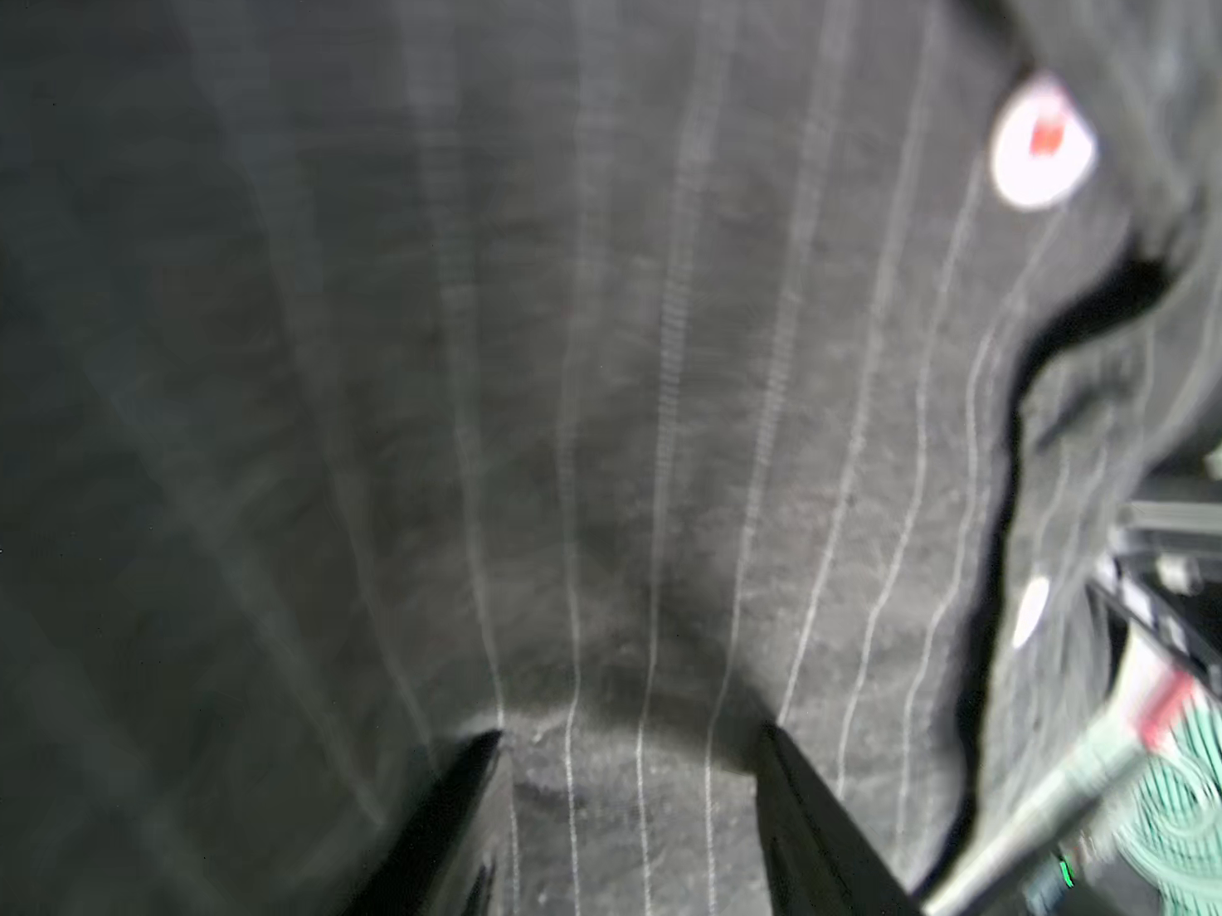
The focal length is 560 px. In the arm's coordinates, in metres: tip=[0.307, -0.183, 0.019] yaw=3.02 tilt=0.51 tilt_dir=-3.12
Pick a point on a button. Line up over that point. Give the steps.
Button: at (1041, 143)
Spot straight below the gripper: (615, 730)
Error right in the image ≈ 0.054 m
Error up in the image ≈ 0.087 m
Image right, in the arm's axes = (cos(yaw), sin(yaw)) = (cos(3.02), sin(3.02)) = (-0.993, 0.121)
Image up, in the arm's axes = (-sin(yaw), cos(yaw)) = (-0.121, -0.993)
Move = error right · image right + error up · image up = 0.054 · (-0.993, 0.121) + 0.087 · (-0.121, -0.993) = (-0.064, -0.080) m
New position = tip + move = (0.307, -0.183) + (-0.064, -0.080) = (0.243, -0.263) m
Length of the move = √((-0.064)² + (-0.080)²) = 0.102 m
Lined up to begin with (within 0.02 m)? 0.102 ≥ 0.02, so no
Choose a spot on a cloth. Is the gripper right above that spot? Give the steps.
Cloth: at (471, 340)
Spot straight below the gripper: (615, 730)
Error right in the image ≈ -0.017 m
Error up in the image ≈ 0.066 m
Image right, in the arm's axes = (cos(yaw), sin(yaw)) = (cos(3.02), sin(3.02)) = (-0.993, 0.121)
Image up, in the arm's axes = (-sin(yaw), cos(yaw)) = (-0.121, -0.993)
Move = error right · image right + error up · image up = -0.017 · (-0.993, 0.121) + 0.066 · (-0.121, -0.993) = (0.009, -0.068) m
New position = tip + move = (0.307, -0.183) + (0.009, -0.068) = (0.316, -0.251) m
Length of the move = √(0.009² + (-0.068)²) = 0.069 m
Lined up (within 0.02 m)? 0.069 ≥ 0.02, so no
